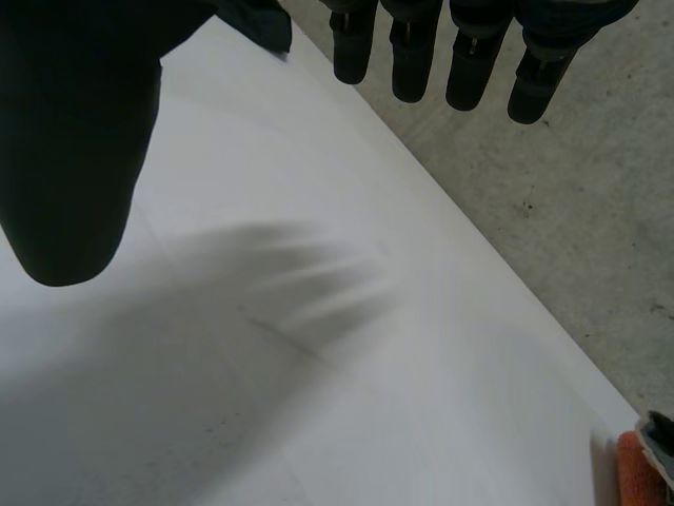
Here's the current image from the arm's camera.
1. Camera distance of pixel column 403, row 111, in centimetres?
It's about 69.1 centimetres away.
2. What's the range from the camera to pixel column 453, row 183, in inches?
Maybe 25.9 inches.
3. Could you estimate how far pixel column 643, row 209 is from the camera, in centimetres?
The camera is 52.7 centimetres from pixel column 643, row 209.
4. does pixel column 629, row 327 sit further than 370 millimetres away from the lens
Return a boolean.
true
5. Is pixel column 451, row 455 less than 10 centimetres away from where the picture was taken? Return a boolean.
false
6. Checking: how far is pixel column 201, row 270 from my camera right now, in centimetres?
The camera is 19.2 centimetres from pixel column 201, row 270.
